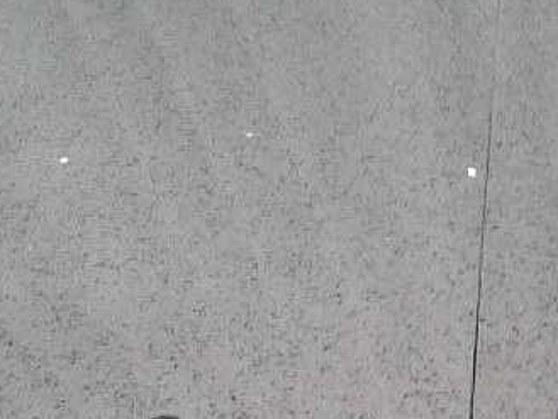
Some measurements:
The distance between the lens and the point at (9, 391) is 45.2cm.
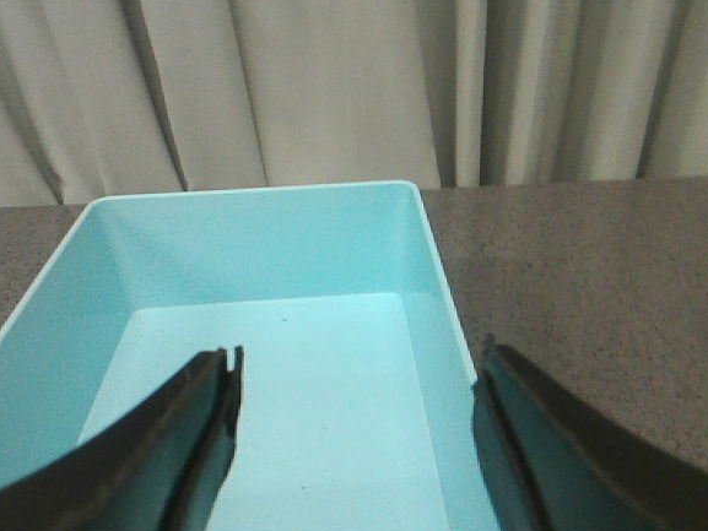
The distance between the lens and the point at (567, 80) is 63.1cm.
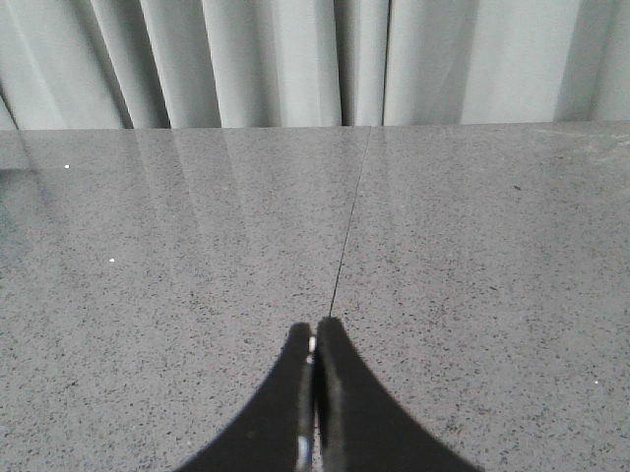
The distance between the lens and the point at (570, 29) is 59.1cm.
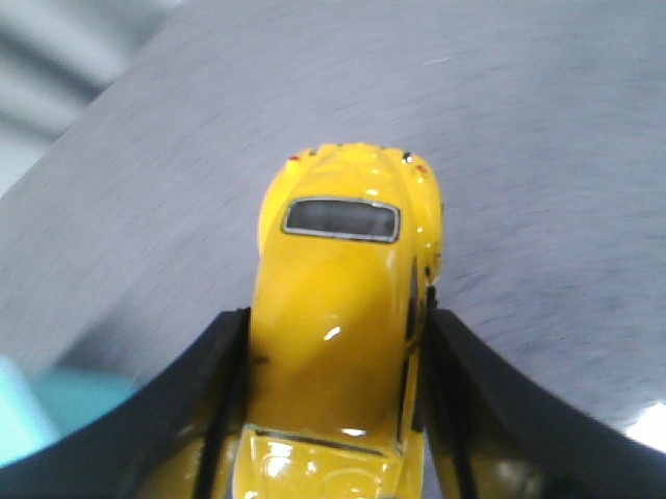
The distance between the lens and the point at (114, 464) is 6.3cm.
